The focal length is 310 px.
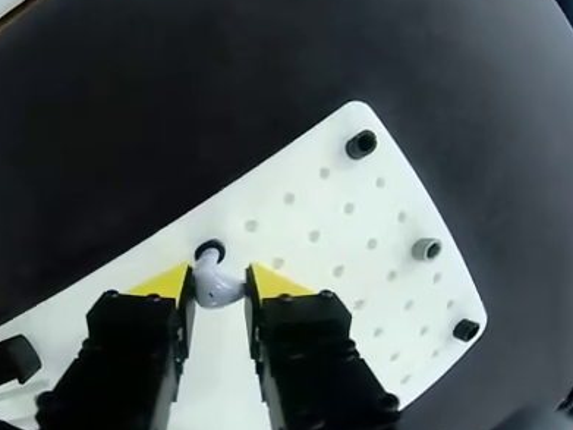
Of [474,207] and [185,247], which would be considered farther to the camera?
[474,207]

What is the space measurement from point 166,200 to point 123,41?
0.092 meters

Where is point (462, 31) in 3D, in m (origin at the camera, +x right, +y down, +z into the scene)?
(0.133, -0.118, 0.166)

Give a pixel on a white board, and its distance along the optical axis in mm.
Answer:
(365,239), 142 mm

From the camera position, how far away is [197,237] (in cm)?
13.0

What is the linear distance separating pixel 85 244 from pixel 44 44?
0.412 ft

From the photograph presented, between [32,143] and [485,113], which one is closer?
[32,143]

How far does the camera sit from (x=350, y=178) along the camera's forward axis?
14.2 cm

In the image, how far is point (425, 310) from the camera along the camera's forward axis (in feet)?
0.481

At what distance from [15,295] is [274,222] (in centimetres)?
14.8

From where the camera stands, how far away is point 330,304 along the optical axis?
8.9 centimetres

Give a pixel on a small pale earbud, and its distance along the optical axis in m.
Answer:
[214, 281], 0.096 m

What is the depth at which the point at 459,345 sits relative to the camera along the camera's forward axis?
151 mm

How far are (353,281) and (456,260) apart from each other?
2.45 inches

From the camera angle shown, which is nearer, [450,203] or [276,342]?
[276,342]

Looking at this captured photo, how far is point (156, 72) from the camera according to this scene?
0.134 meters

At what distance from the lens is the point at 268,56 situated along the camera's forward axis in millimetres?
143

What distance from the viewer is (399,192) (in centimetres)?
14.6

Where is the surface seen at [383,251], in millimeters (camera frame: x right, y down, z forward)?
(46, 19, 143)
